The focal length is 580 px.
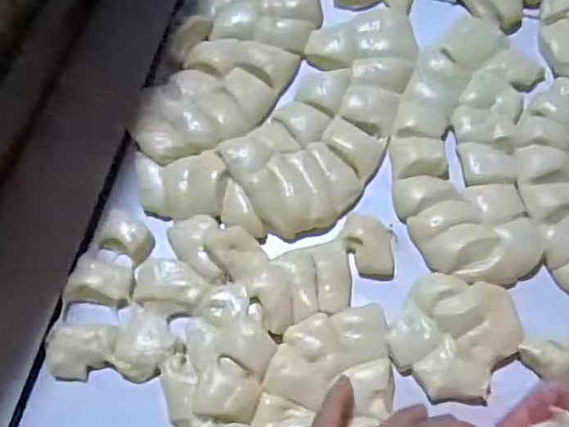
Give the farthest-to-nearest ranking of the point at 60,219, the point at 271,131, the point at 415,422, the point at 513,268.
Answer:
the point at 60,219 → the point at 271,131 → the point at 513,268 → the point at 415,422

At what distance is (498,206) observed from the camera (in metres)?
0.411

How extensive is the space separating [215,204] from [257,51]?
0.134m

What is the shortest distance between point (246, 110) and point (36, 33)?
0.507 feet

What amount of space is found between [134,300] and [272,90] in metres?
0.192

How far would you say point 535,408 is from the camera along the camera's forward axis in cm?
28.5

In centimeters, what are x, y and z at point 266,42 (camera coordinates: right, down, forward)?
(-1.3, -13.7, 48.2)

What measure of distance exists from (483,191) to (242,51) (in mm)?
221

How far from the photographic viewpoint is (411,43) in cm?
47.6

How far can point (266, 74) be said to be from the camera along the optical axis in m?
0.473

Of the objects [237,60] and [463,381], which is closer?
[463,381]

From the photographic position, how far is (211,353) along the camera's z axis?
1.284 ft

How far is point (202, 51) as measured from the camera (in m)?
0.483

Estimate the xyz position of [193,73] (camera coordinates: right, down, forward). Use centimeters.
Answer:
(-6.8, -10.8, 47.3)

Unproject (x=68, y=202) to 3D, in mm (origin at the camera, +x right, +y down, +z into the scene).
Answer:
(-180, -8, 523)

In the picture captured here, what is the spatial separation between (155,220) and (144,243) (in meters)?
0.019

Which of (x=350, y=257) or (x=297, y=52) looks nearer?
(x=350, y=257)

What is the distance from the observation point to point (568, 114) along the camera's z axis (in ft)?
1.436

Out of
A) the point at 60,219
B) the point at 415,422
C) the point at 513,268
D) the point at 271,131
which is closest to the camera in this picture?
the point at 415,422

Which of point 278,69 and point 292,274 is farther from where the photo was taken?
point 278,69

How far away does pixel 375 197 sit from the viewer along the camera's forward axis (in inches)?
17.13

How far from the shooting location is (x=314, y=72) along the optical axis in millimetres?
479

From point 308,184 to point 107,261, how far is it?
0.155m
